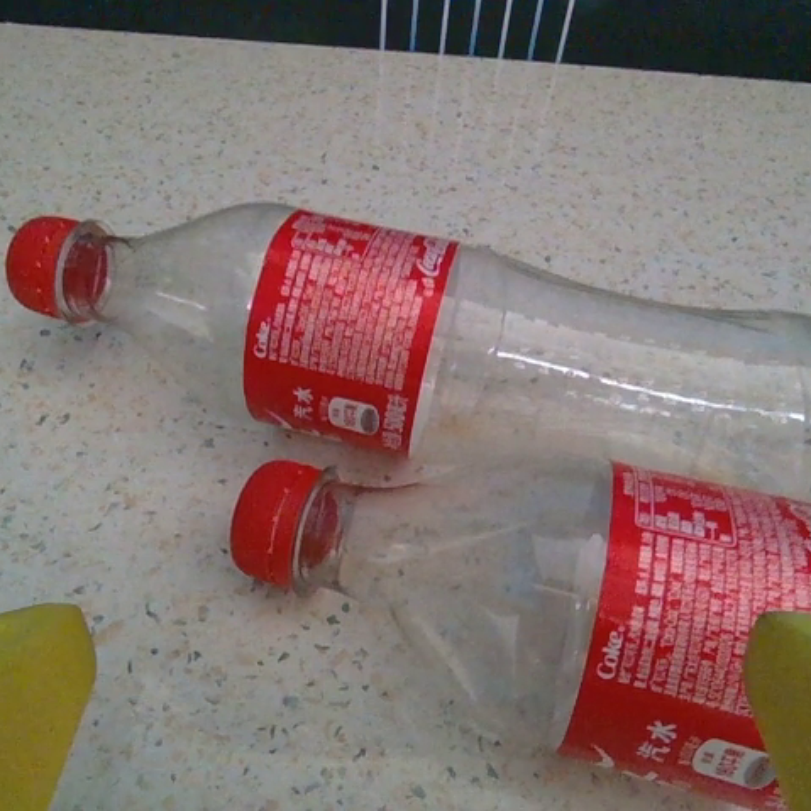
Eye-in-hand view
**please estimate depth for the red-white label at (347,295)
Answer in m.**
About 0.16 m

**To pick up the red-white label at (347,295), how wide is it across in m?**
About 0.04 m

